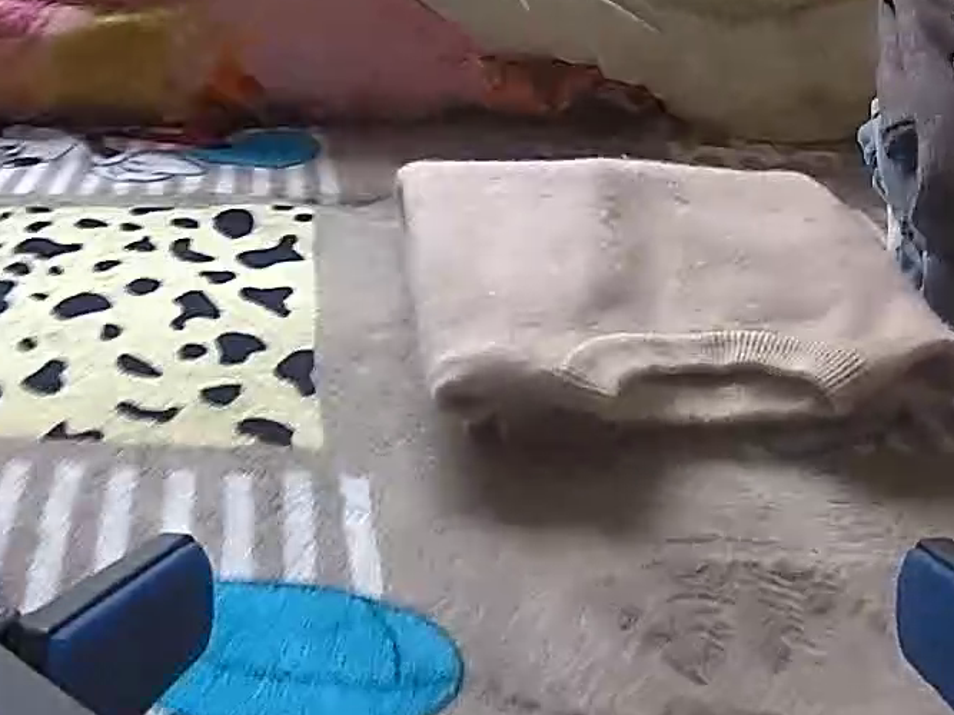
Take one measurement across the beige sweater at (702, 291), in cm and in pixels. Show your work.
True size ≈ 24.1 cm
Edge pixels: (411, 291), (911, 291)
Size in pixels = 911 − 411 = 500 px
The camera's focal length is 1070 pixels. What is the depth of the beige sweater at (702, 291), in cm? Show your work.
Depth = focal length × true size / size in pixels = 1070 × 24.1 / 500 = 51.6 cm
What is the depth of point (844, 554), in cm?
39.2
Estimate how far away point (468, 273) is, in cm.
49.1
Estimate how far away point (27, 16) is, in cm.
76.6
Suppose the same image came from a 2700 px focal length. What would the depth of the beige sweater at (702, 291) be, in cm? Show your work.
Depth = focal length × true size / size in pixels = 2700 × 24.1 / 500 = 130.1 cm
